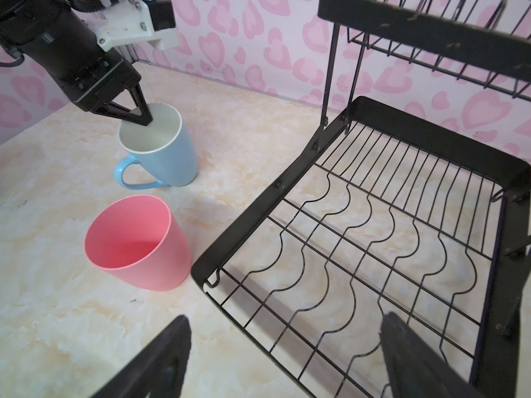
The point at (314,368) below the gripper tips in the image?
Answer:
yes
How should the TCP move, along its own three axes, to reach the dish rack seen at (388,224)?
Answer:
0.149 meters to the right, 0.084 meters down and 0.210 meters forward
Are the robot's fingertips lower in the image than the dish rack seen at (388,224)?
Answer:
yes
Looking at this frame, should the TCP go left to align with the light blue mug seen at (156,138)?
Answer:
yes
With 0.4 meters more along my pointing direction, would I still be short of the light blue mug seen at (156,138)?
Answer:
no
